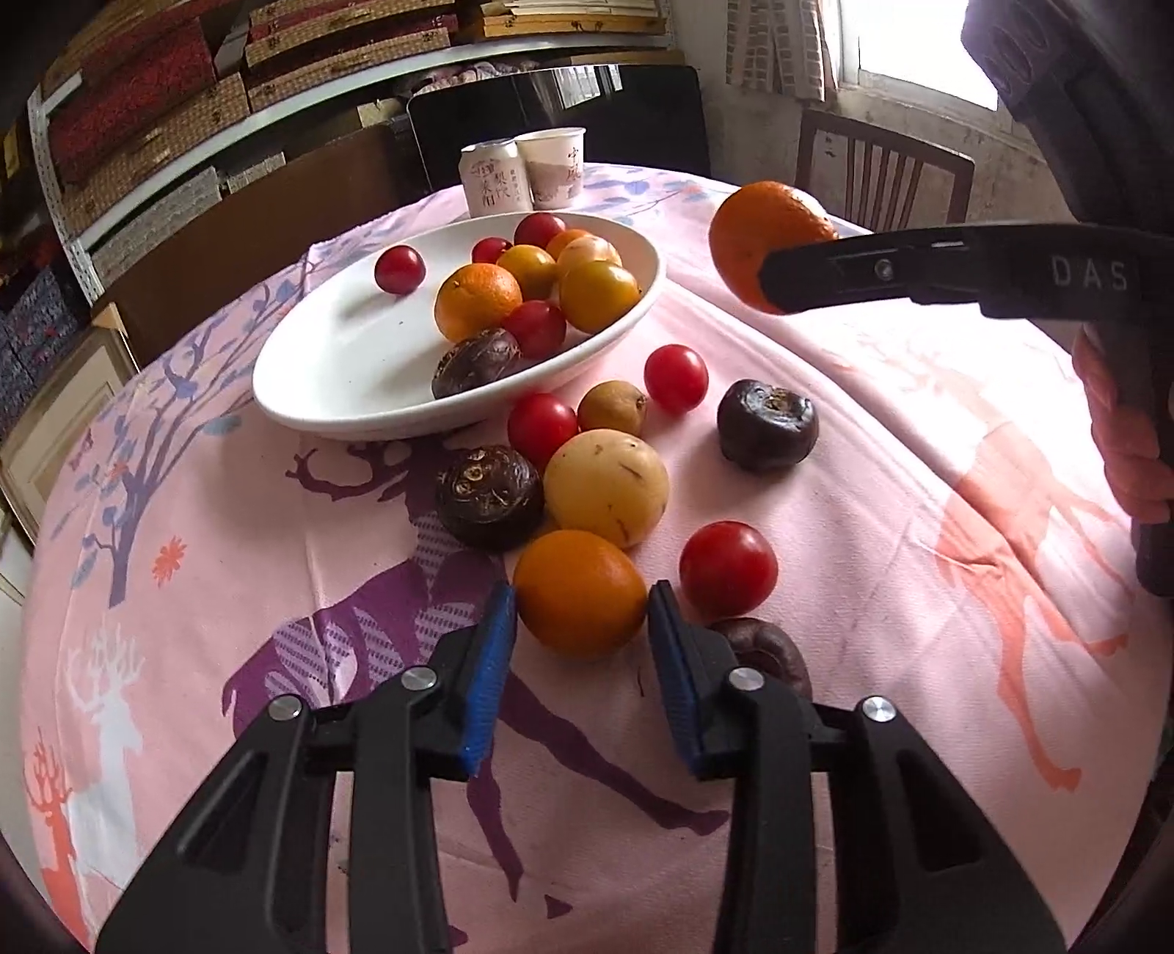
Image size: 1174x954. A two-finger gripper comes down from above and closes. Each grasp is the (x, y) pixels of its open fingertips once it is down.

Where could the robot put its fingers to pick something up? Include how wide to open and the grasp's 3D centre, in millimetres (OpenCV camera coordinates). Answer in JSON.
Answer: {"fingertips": [[693, 438], [830, 433]], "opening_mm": 62, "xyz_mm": [76, -20, 176]}

